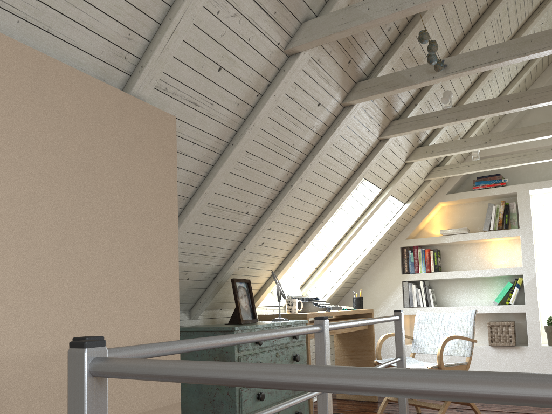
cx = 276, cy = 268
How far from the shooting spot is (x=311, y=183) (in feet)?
9.14

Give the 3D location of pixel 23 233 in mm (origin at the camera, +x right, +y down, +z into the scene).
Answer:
(-621, -87, 1168)

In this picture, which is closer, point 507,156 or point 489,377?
point 489,377

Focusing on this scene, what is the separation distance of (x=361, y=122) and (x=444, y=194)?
6.70 ft

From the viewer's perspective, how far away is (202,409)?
94.9 inches

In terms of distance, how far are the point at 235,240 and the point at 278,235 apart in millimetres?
393

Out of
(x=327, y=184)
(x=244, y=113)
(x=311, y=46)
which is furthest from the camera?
(x=327, y=184)

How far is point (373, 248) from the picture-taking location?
4259 mm

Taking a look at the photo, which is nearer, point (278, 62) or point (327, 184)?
point (278, 62)

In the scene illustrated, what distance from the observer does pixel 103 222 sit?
1.38 metres

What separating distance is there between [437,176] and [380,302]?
1352mm

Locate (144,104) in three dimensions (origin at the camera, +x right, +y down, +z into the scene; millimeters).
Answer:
(-432, -540, 1559)

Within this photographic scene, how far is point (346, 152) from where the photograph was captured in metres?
2.80

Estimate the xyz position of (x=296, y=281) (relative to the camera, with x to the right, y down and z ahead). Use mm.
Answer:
(169, 106, 3856)

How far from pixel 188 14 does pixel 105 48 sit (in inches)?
10.9

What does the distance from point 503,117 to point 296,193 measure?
8.29ft

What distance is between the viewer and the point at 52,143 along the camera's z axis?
4.11ft

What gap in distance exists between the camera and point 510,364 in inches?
159

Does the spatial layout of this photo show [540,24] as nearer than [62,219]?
No

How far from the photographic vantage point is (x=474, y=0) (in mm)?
2552

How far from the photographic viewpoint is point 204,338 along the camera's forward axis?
870 mm

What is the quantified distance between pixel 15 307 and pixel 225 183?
128 centimetres

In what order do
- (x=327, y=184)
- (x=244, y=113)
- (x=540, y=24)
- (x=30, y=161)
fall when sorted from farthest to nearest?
(x=540, y=24) > (x=327, y=184) > (x=244, y=113) > (x=30, y=161)
